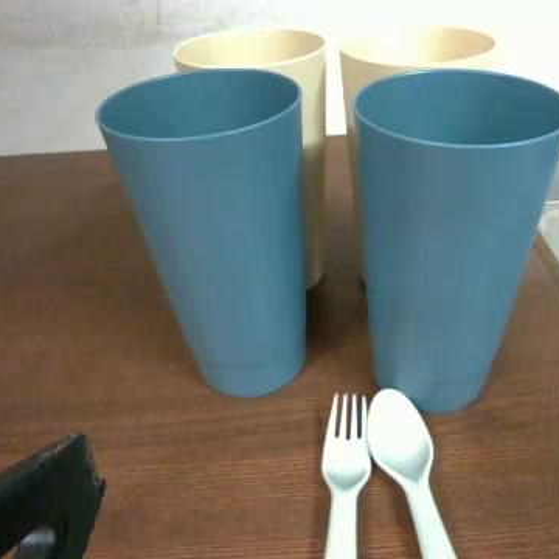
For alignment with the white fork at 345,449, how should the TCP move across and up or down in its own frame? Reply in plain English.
It's 0.1 cm to the right and 12.6 cm down in the gripper's frame.
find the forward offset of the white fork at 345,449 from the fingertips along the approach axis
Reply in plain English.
It's 13.0 cm.
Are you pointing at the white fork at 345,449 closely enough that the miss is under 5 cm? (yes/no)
no
